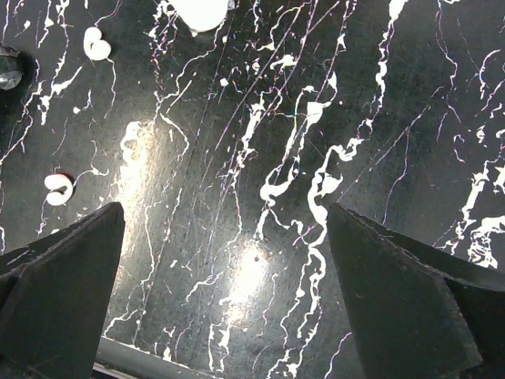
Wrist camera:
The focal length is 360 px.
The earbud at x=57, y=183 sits 8.9 inches from the gripper's fingertips.
